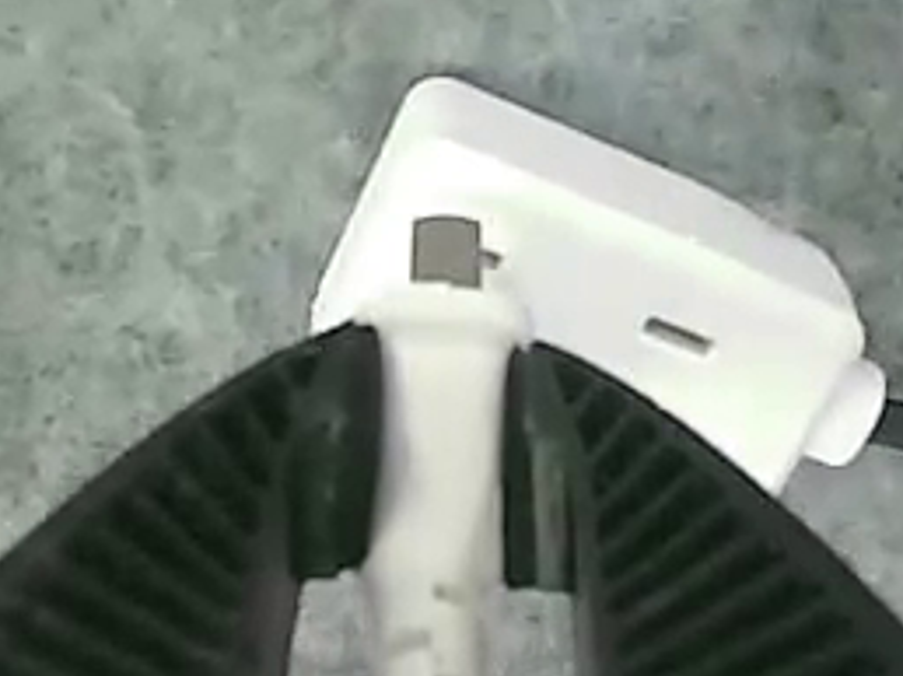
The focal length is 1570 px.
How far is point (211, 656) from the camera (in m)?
0.092
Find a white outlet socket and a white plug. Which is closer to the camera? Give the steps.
White outlet socket: at (628, 274), depth ≈ 15.0 cm
White plug: at (425, 635), depth ≈ 11.9 cm
Depths: 11.9 < 15.0
Closer: white plug
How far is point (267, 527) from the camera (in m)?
0.105
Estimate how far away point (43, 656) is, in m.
0.089
